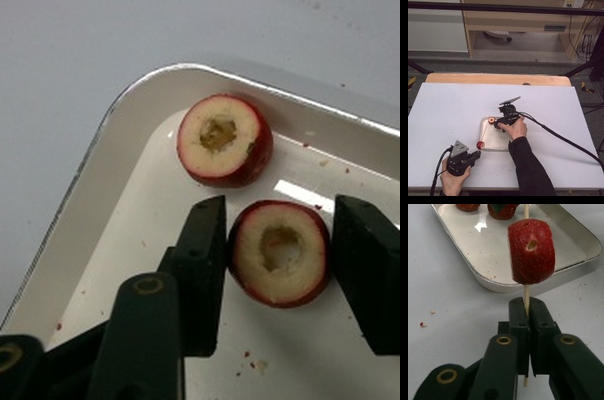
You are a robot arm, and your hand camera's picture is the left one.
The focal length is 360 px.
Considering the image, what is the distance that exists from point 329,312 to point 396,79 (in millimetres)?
77

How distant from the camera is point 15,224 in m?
0.170

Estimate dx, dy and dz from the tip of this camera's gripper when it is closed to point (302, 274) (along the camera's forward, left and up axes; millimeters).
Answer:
(-18, -3, -13)

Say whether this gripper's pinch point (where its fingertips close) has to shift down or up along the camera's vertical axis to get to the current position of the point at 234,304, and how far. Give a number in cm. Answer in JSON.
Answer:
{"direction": "down", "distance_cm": 2.7}

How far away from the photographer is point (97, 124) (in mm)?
160

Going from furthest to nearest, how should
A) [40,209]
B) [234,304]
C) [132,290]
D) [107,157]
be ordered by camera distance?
[40,209] > [107,157] > [234,304] > [132,290]

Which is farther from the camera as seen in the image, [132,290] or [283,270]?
[283,270]

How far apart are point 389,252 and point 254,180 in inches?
2.26

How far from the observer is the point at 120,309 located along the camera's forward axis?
0.063 metres

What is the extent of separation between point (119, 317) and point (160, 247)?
0.235 ft

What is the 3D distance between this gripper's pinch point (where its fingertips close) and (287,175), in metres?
0.016

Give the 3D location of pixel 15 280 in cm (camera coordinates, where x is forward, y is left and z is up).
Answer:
(16.4, 7.7, -3.4)

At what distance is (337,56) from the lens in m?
0.119

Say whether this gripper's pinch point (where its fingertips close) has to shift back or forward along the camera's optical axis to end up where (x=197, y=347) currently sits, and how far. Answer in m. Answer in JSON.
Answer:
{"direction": "back", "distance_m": 0.036}

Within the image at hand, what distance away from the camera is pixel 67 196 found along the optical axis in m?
0.134

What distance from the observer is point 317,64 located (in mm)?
122

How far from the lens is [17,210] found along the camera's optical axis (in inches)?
6.71

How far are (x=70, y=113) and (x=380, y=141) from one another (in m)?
0.130

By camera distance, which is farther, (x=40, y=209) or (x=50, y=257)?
(x=40, y=209)

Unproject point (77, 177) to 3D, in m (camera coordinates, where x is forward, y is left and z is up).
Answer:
(0.134, 0.042, 0.008)

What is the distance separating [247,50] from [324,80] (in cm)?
3.2

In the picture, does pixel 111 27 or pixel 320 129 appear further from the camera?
pixel 111 27

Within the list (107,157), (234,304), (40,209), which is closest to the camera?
(234,304)

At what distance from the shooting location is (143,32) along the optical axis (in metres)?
0.157

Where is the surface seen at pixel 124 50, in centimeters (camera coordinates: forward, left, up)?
(16.0, 3.2, 6.4)

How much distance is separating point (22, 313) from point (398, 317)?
125 millimetres

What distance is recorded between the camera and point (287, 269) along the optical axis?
0.094 meters
